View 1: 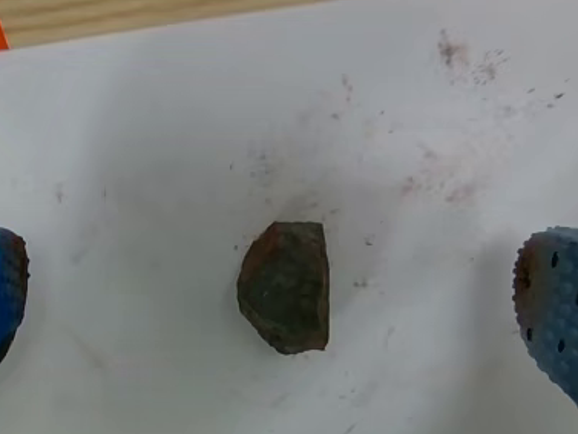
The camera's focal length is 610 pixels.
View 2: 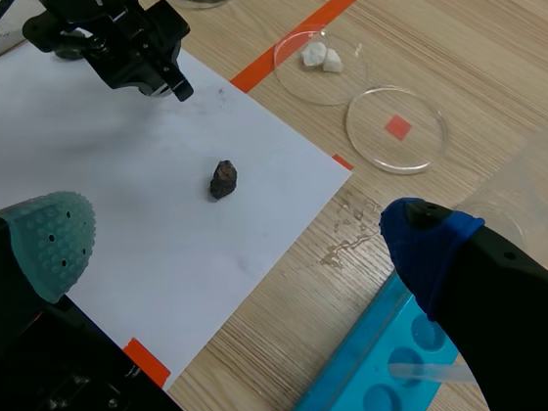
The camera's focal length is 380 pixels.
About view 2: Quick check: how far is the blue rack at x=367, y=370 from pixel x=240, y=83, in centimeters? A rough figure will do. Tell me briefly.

Just about 25 cm.

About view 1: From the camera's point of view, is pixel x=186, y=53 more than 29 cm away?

no

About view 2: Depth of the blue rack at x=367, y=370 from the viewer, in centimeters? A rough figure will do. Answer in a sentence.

It's about 24 cm away.

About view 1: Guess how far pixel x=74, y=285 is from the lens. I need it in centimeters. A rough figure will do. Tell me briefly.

Depth: 13 cm.

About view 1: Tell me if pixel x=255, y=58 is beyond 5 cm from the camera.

yes

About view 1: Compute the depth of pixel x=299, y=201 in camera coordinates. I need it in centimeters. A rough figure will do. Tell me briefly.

About 13 cm.

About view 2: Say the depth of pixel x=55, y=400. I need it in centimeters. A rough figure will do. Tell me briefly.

Depth: 23 cm.

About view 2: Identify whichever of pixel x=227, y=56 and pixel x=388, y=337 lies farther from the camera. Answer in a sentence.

Pixel x=227, y=56 is farther.

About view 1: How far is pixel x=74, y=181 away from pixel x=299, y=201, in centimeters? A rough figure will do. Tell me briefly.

About 5 cm.

